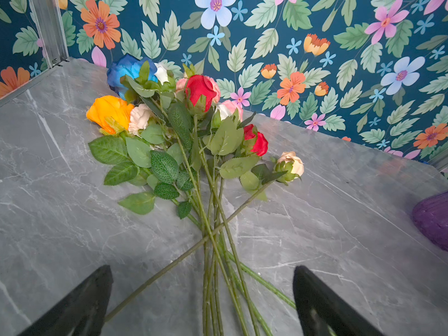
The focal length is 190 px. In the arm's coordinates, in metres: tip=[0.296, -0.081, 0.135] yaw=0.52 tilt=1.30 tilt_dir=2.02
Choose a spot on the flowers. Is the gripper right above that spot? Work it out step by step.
Flowers: pixel (179, 124)
Where the gripper would land: (169, 325)
Offset right in the image ≈ -0.027 m, after correcting for the viewing angle (in raw pixels, the point is right of the landing spot)
Offset up in the image ≈ 0.208 m
Image right, in the arm's axes = (cos(yaw), sin(yaw)) = (cos(0.52), sin(0.52)) = (0.868, 0.497)
Image up, in the arm's axes = (-sin(yaw), cos(yaw)) = (-0.497, 0.868)
Move = offset right × image right + offset up × image up = -0.027 × (0.868, 0.497) + 0.208 × (-0.497, 0.868) = (-0.127, 0.167) m
New position = tip + move = (0.296, -0.081) + (-0.127, 0.167) = (0.169, 0.086) m
Length of the move = √((-0.127)² + 0.167²) = 0.210 m
Lined up (within 0.02 m)? 0.210 ≥ 0.02, so no
